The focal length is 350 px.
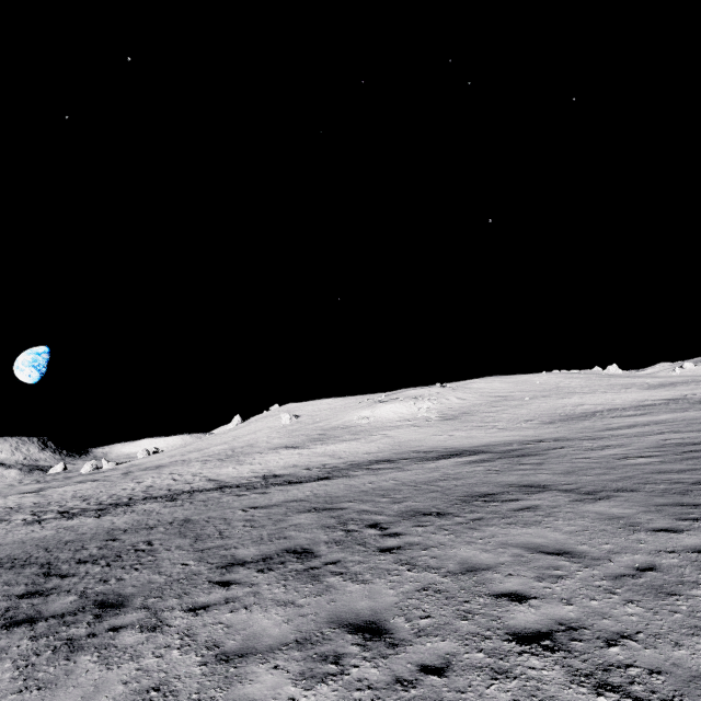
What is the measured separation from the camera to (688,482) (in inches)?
391

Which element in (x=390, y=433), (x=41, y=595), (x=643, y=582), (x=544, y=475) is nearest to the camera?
(x=643, y=582)

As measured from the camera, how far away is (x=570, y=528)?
7879mm

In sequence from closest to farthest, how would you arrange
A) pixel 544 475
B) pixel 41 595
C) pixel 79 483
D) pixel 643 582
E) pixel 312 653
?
pixel 312 653, pixel 643 582, pixel 41 595, pixel 544 475, pixel 79 483

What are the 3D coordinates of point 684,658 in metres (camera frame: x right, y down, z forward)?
(3.61, 3.33, 3.79)

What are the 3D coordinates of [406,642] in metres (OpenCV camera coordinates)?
(0.77, 3.97, 4.77)

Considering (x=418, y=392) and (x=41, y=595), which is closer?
(x=41, y=595)

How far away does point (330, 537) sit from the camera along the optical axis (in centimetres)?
980

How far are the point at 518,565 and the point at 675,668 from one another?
2.89 m

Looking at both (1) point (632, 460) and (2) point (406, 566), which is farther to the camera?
(1) point (632, 460)

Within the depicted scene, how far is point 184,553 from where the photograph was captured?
10305 millimetres

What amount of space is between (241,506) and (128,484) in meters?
25.4

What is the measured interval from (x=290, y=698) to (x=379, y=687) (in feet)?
3.42

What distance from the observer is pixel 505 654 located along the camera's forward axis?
4266 millimetres

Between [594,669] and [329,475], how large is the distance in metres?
19.2

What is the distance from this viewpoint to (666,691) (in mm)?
3426

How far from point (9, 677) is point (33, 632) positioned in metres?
1.68

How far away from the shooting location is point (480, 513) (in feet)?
32.7

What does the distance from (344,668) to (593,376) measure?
79.2m

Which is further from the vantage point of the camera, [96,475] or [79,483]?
[96,475]

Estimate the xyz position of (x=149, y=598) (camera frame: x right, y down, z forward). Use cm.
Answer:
(-429, 529, 748)

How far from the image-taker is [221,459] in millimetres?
42250

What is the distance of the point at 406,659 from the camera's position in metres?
4.43
